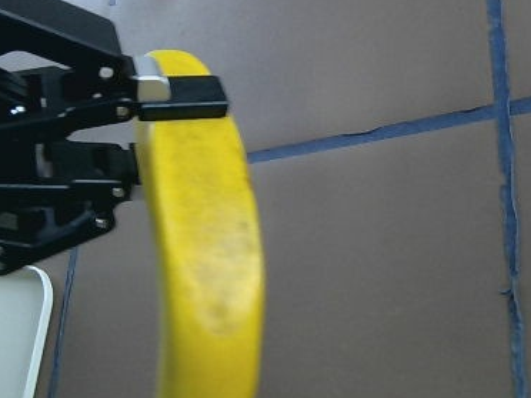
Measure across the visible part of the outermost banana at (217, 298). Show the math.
Actual size ≈ 3.6 cm
Endpoints: (162, 300), (263, 297)
Apparent size = √((263 - 162)² + (300 - 297)²) = 101 px
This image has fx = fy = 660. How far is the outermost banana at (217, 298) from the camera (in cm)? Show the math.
Distance = focal length × actual size / apparent size = 660 × 3.6 / 101 = 23.5 cm
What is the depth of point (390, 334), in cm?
40.7
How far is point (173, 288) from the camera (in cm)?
23.6
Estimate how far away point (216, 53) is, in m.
0.582
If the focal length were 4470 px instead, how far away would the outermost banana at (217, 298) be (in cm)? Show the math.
Distance = focal length × actual size / apparent size = 4470 × 3.6 / 101 = 159.3 cm
